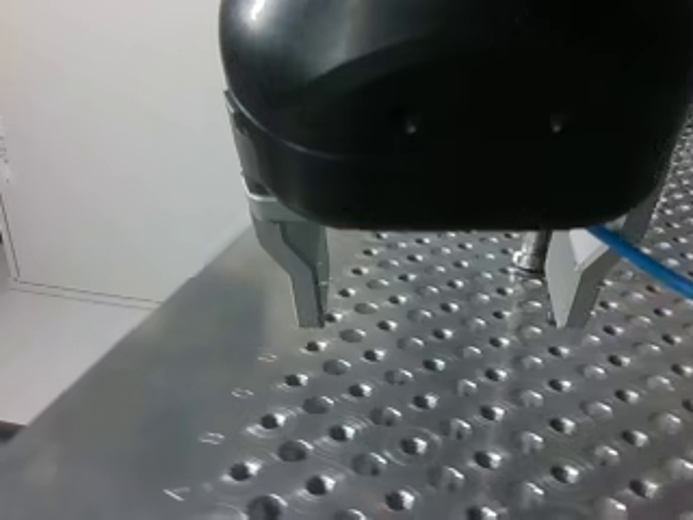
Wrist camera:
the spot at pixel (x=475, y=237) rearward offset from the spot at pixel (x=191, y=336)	8 centimetres
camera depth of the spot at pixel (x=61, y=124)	141 centimetres
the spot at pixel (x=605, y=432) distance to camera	18 centimetres
